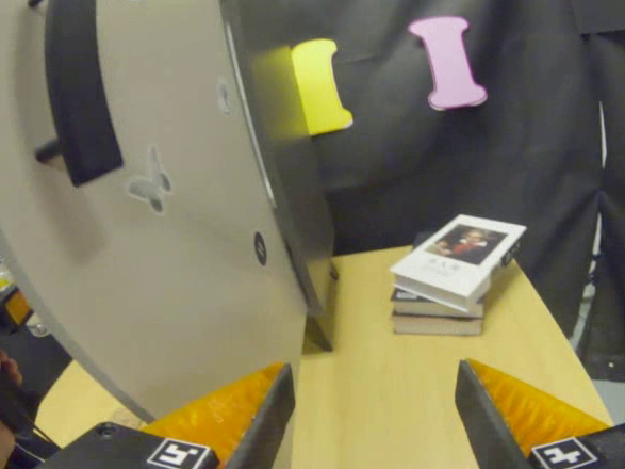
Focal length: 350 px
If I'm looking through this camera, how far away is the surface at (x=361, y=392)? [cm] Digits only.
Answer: 47.3
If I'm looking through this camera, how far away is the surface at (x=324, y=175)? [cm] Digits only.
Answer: 90.3
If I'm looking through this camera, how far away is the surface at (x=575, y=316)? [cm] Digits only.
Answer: 92.0
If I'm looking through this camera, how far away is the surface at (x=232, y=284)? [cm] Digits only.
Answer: 29.9
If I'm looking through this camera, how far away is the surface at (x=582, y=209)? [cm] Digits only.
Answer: 76.2
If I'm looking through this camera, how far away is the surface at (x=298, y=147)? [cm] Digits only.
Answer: 60.0
